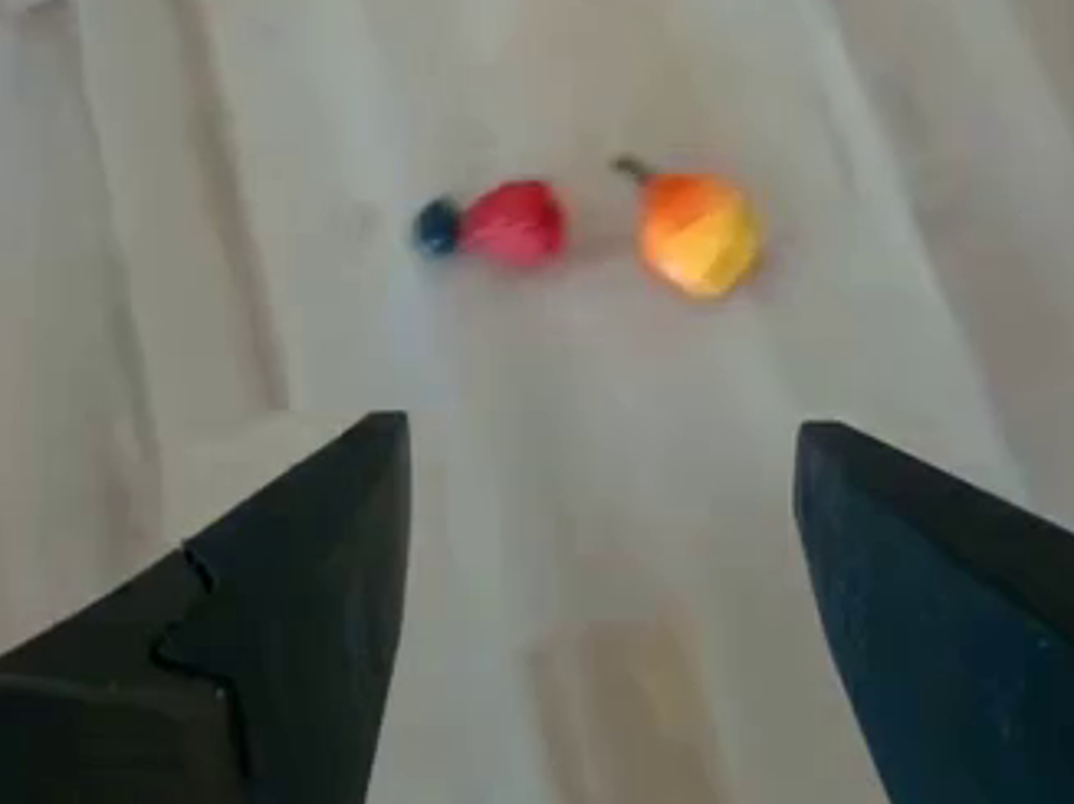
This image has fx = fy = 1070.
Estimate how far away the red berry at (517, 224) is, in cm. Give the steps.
Actual size ≈ 2.6 cm
Endpoints: (464, 224), (563, 224)
Size in pixels = 563 - 464 = 99 px
Distance from the camera = focal length · actual size / size in pixels = 1070 · 2.6 / 99 = 28.1 cm
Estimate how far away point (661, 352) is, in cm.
27.6
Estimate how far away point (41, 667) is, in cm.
5.9
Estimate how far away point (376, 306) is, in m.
0.295
